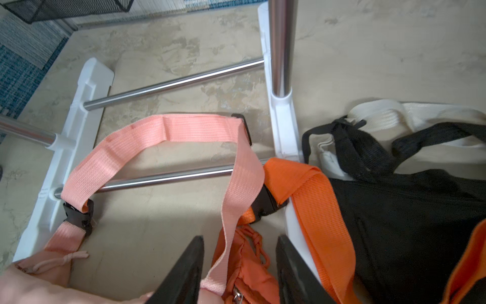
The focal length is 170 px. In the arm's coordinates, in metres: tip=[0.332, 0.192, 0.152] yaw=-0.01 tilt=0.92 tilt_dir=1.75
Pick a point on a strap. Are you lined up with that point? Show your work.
Strap: at (297, 181)
Going straight down, the gripper lands at: (266, 240)
Gap right in the picture ≈ 0.041 m
Gap up in the picture ≈ 0.051 m
Picture right, in the arm's axes = (cos(yaw), sin(yaw)) = (cos(-0.01), sin(-0.01)) = (1.000, -0.010)
Picture up, in the arm's axes = (-sin(yaw), cos(yaw)) = (0.010, 1.000)
Move = gap right × picture right + gap up × picture up = 0.041 × (1.000, -0.010) + 0.051 × (0.010, 1.000) = (0.042, 0.051) m
New position = tip + move = (0.332, 0.192) + (0.042, 0.051) = (0.374, 0.243) m
Length of the move = √(0.042² + 0.051²) = 0.066 m
Lined up (within 0.02 m)? 0.066 ≥ 0.02, so no
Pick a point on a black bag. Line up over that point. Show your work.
Black bag: at (412, 216)
Going straight down, the gripper lands at: (266, 240)
Gap right in the picture ≈ 0.143 m
Gap up in the picture ≈ 0.021 m
Picture right, in the arm's axes = (cos(yaw), sin(yaw)) = (cos(-0.01), sin(-0.01)) = (1.000, -0.010)
Picture up, in the arm's axes = (-sin(yaw), cos(yaw)) = (0.010, 1.000)
Move = gap right × picture right + gap up × picture up = 0.143 × (1.000, -0.010) + 0.021 × (0.010, 1.000) = (0.143, 0.020) m
New position = tip + move = (0.332, 0.192) + (0.143, 0.020) = (0.475, 0.212) m
Length of the move = √(0.143² + 0.020²) = 0.144 m
Lined up before moving (within 0.02 m)? 0.144 ≥ 0.02, so no
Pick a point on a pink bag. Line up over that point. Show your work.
Pink bag: at (41, 286)
Going straight down, the gripper lands at: (266, 240)
Gap right in the picture ≈ -0.187 m
Gap up in the picture ≈ -0.035 m
Picture right, in the arm's axes = (cos(yaw), sin(yaw)) = (cos(-0.01), sin(-0.01)) = (1.000, -0.010)
Picture up, in the arm's axes = (-sin(yaw), cos(yaw)) = (0.010, 1.000)
Move = gap right × picture right + gap up × picture up = -0.187 × (1.000, -0.010) + (-0.035) × (0.010, 1.000) = (-0.187, -0.033) m
New position = tip + move = (0.332, 0.192) + (-0.187, -0.033) = (0.145, 0.159) m
Length of the move = √((-0.187)² + (-0.033)²) = 0.190 m
Lined up before moving (within 0.02 m)? 0.190 ≥ 0.02, so no
